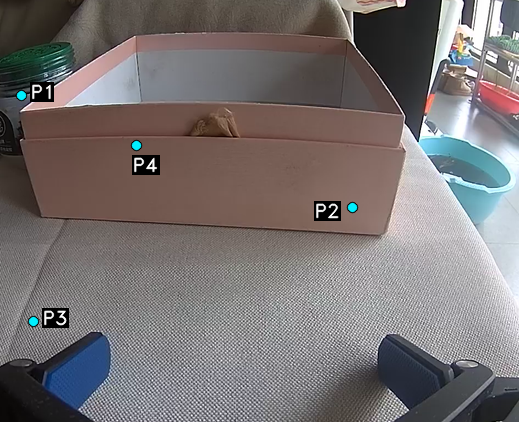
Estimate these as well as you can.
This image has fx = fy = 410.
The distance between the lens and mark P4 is 19 centimetres.
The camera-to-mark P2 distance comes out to 20 centimetres.
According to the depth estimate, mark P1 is 24 centimetres from the camera.
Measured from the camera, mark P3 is 16 centimetres away.
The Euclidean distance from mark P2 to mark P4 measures 11 centimetres.
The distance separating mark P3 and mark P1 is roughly 16 centimetres.
